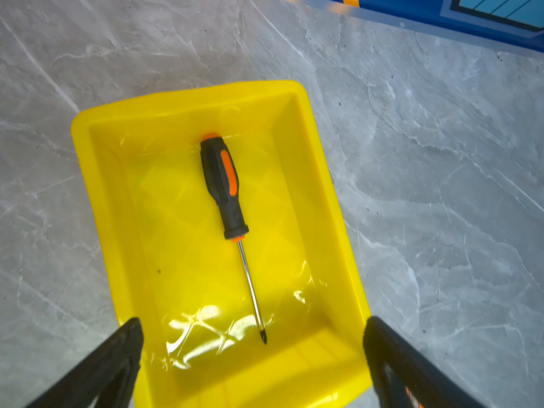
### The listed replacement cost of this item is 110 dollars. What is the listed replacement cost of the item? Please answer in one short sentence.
The listed replacement cost is 110 dollars.

### Roughly how far is the yellow bin at (183, 93) from the screwdriver at (224, 191) in the actual scene? (in cm) Answer in a sentence.
The real-world distance between the yellow bin at (183, 93) and the screwdriver at (224, 191) is approximately 8 cm.

### Pixel (158, 337) from pixel (464, 215), distance? (in cm) Answer in a sentence.
In the real scene, pixel (158, 337) and pixel (464, 215) are separated by 42 cm, point to point.

### What's the distance from my viewpoint to the yellow bin at (183, 93)? (in cm) Answer in a sentence.
The yellow bin at (183, 93) lies at roughly 17 cm from the camera.

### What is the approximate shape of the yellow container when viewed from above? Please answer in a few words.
Roughly rectangular, with rounded corners

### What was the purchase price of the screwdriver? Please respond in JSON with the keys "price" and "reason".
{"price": null, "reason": "The purchase price cannot be determined from the photo."}

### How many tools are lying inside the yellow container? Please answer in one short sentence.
There is one tool inside the yellow container.

